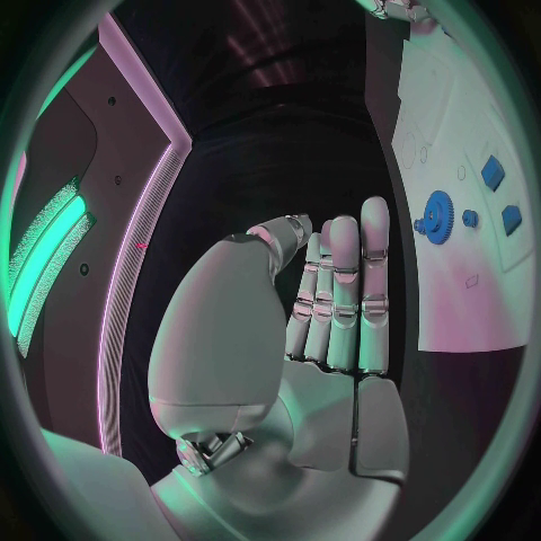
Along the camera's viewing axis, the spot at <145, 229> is 1.387 metres out.
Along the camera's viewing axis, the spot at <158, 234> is 1.347 metres out.
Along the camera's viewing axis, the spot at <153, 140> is 1.292 metres out.
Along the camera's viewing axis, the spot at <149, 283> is 1.195 metres out.
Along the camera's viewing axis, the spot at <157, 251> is 1.264 metres out.
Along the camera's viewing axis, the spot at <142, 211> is 1.344 metres out.
